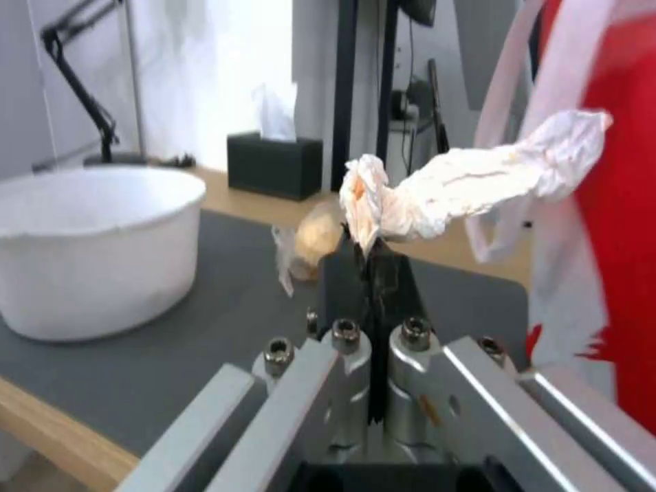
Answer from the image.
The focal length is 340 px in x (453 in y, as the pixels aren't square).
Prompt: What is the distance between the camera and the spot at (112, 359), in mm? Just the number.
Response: 318

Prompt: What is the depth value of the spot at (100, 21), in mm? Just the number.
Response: 971

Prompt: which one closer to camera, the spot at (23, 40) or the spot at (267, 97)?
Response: spot at (267, 97)

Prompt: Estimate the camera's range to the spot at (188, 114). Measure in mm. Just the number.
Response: 968

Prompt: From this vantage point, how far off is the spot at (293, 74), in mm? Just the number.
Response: 864

